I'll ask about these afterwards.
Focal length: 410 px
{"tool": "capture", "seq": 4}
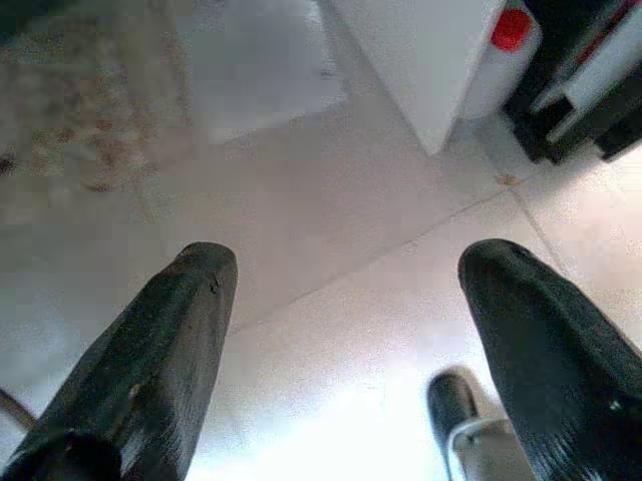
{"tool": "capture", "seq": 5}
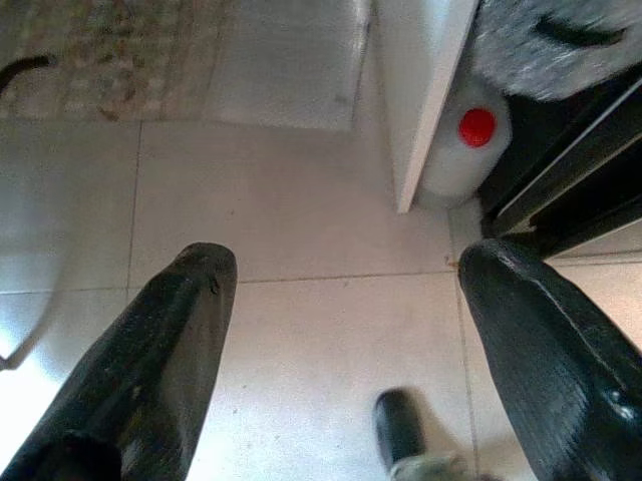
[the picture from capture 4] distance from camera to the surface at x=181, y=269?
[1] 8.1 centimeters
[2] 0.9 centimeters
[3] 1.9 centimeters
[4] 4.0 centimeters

1

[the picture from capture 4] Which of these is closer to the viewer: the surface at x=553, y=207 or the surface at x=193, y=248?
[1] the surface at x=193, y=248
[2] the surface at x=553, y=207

1

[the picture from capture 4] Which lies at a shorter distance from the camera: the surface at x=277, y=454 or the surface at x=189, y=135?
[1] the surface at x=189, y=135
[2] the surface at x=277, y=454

2

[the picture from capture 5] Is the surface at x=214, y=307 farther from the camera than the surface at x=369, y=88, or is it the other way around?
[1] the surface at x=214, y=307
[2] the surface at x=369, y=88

2

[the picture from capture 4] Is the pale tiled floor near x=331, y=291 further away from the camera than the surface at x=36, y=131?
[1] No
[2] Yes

1

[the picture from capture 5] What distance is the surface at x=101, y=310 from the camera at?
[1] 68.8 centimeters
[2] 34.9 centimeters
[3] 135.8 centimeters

1

